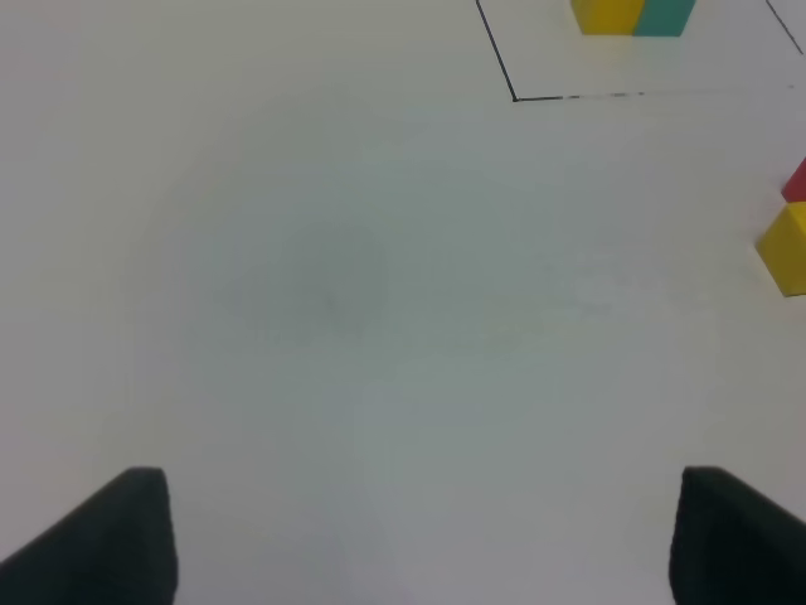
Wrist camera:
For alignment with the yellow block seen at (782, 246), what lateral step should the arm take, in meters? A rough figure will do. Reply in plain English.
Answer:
Taken left-right from the claw, the yellow block seen at (782, 246) is located 0.21 meters right.
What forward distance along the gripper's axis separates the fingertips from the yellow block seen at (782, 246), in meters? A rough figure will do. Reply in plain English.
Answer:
The approach depth from the fingertips to the yellow block seen at (782, 246) is about 0.31 meters.
